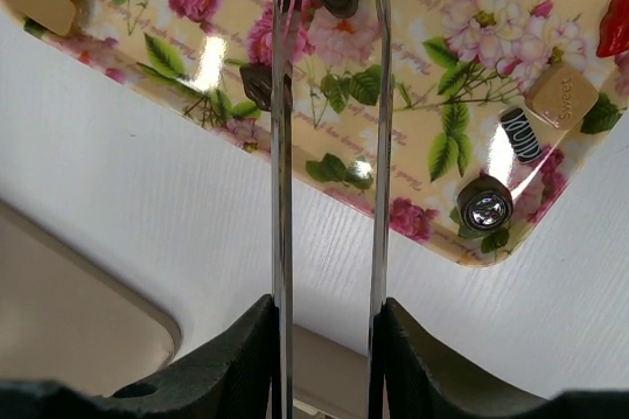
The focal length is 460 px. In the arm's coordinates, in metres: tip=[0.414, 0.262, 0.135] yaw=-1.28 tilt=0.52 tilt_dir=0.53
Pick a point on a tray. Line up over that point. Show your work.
Tray: at (173, 34)
Spot straight below the gripper: (357, 215)
Offset right in the image ≈ -0.095 m
Offset up in the image ≈ 0.089 m
Image right, in the arm's axes = (cos(yaw), sin(yaw)) = (cos(-1.28), sin(-1.28)) = (0.287, -0.958)
Image up, in the arm's axes = (-sin(yaw), cos(yaw)) = (0.958, 0.287)
Move = offset right * image right + offset up * image up = -0.095 * (0.287, -0.958) + 0.089 * (0.958, 0.287) = (0.058, 0.117) m
New position = tip + move = (0.414, 0.262) + (0.058, 0.117) = (0.472, 0.379) m
Length of the move = sqrt(0.058^2 + 0.117^2) = 0.131 m
Lined up before moving (within 0.02 m)? 0.131 >= 0.02, so no
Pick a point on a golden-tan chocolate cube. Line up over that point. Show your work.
Golden-tan chocolate cube: at (561, 96)
Spot straight below the gripper: (357, 215)
Offset right in the image ≈ 0.094 m
Offset up in the image ≈ 0.063 m
Image right, in the arm's axes = (cos(yaw), sin(yaw)) = (cos(-1.28), sin(-1.28)) = (0.287, -0.958)
Image up, in the arm's axes = (-sin(yaw), cos(yaw)) = (0.958, 0.287)
Move = offset right * image right + offset up * image up = 0.094 * (0.287, -0.958) + 0.063 * (0.958, 0.287) = (0.087, -0.072) m
New position = tip + move = (0.414, 0.262) + (0.087, -0.072) = (0.501, 0.190) m
Length of the move = sqrt(0.087^2 + (-0.072)^2) = 0.113 m
Lined up before moving (within 0.02 m)? 0.113 >= 0.02, so no
